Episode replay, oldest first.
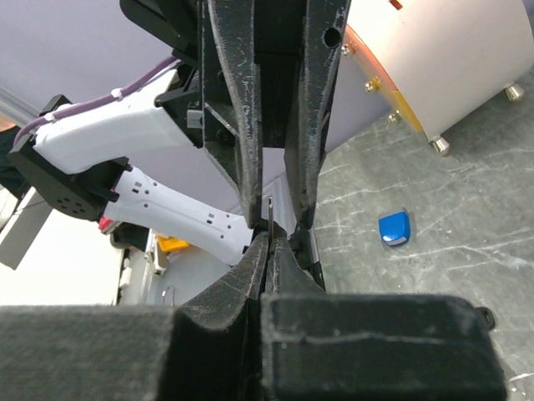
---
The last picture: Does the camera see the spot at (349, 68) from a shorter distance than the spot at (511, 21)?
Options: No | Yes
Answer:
No
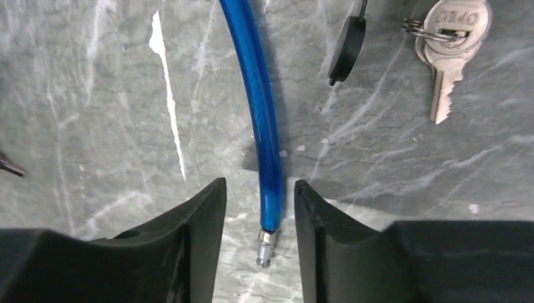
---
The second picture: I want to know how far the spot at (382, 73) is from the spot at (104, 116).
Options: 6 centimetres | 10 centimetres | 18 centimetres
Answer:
18 centimetres
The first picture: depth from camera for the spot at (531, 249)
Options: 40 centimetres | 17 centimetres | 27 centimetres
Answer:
40 centimetres
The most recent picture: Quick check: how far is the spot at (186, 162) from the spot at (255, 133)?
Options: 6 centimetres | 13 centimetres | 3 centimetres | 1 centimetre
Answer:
6 centimetres
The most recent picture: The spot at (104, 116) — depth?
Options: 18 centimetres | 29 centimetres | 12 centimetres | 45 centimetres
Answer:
18 centimetres
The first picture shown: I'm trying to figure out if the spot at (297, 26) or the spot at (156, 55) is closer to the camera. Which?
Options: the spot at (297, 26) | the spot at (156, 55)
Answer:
the spot at (297, 26)
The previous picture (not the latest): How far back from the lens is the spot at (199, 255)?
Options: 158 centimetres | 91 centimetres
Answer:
91 centimetres
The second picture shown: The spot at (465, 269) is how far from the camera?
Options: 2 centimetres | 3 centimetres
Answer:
3 centimetres
